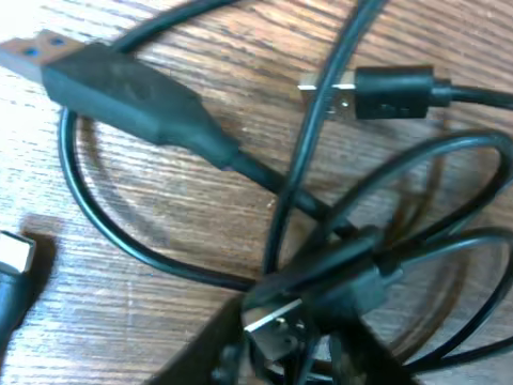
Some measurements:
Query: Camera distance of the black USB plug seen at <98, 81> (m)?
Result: 0.070
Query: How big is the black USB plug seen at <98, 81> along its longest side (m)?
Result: 0.053
